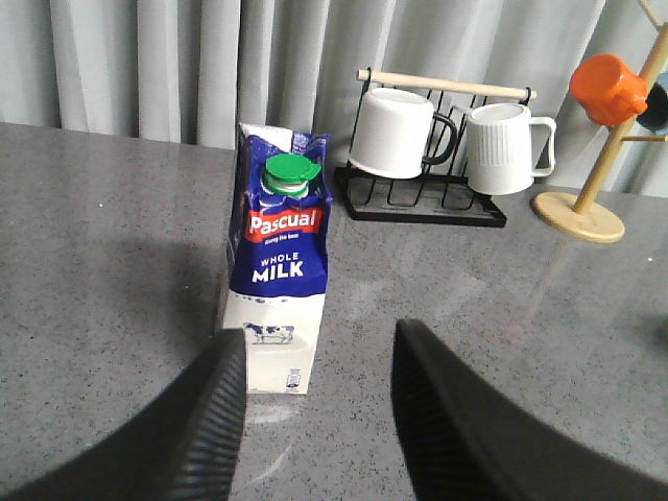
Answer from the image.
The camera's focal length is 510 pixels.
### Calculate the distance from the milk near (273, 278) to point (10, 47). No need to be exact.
About 60 centimetres.

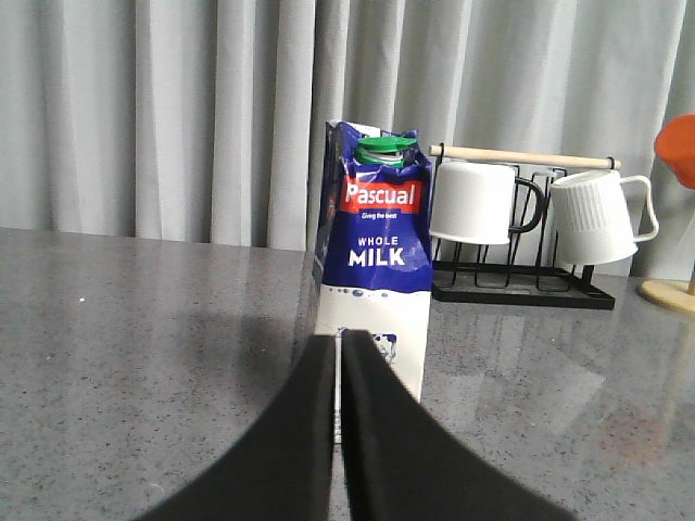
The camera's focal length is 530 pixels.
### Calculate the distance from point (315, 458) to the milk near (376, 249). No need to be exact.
About 24 centimetres.

